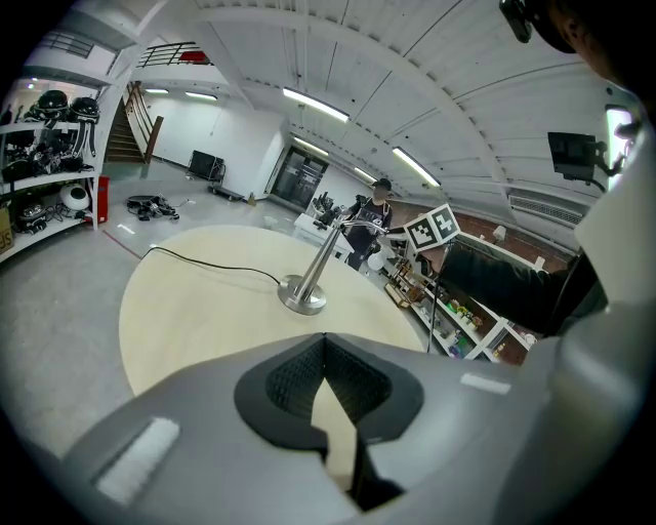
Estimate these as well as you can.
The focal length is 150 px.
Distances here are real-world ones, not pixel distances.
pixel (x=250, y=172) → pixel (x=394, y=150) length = 386 centimetres
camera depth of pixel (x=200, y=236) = 46 centimetres
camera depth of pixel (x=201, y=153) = 304 centimetres
